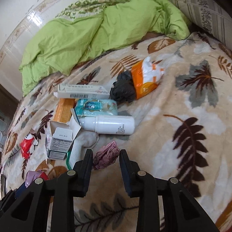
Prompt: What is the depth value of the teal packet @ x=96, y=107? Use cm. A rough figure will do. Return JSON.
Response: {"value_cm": 20}

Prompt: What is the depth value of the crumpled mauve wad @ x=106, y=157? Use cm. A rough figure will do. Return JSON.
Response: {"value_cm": 12}

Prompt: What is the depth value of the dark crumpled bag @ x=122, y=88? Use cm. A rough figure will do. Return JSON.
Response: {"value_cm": 19}

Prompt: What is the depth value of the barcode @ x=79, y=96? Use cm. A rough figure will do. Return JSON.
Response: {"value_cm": 20}

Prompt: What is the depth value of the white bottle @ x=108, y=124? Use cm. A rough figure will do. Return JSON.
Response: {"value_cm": 16}

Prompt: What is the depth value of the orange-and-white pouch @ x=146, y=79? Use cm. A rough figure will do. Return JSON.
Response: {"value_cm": 18}

